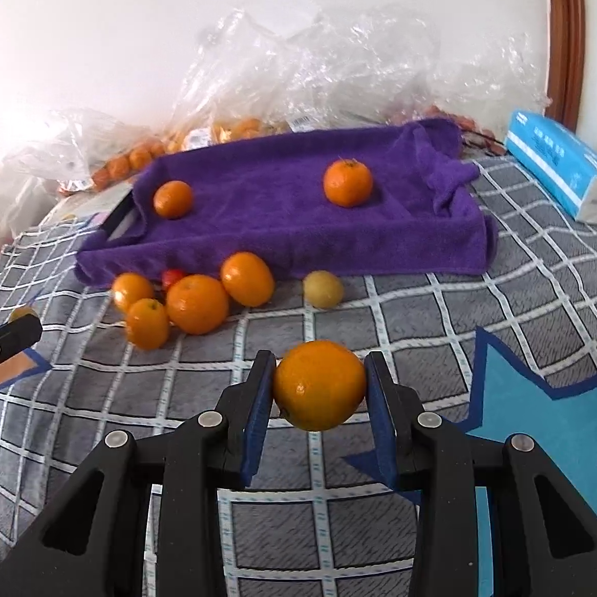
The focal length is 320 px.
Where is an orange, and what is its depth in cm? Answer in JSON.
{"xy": [320, 378], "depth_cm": 10.0}
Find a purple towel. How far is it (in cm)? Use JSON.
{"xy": [261, 200], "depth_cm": 29.5}
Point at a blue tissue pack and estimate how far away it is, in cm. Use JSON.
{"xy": [579, 177], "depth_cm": 20.7}
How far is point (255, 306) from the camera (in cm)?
19.8
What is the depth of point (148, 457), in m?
0.064
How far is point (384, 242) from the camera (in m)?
0.198
